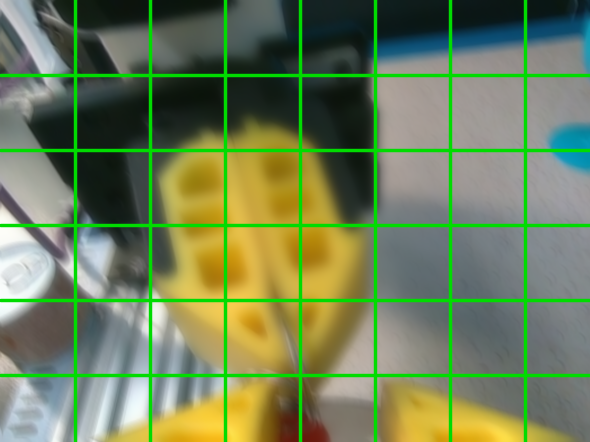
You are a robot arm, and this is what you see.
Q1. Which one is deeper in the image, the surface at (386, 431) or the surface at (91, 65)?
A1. the surface at (91, 65)

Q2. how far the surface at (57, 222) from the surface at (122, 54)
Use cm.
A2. 38.4 centimetres

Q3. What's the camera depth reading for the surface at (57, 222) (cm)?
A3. 46.4 centimetres

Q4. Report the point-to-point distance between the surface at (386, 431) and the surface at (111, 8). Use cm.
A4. 11.2 centimetres

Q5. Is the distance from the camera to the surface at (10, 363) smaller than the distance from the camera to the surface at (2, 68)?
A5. yes

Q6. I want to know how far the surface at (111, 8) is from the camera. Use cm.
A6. 10.8 centimetres

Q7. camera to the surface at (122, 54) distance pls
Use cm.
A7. 13.5 centimetres

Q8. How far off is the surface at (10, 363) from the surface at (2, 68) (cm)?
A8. 54.5 centimetres

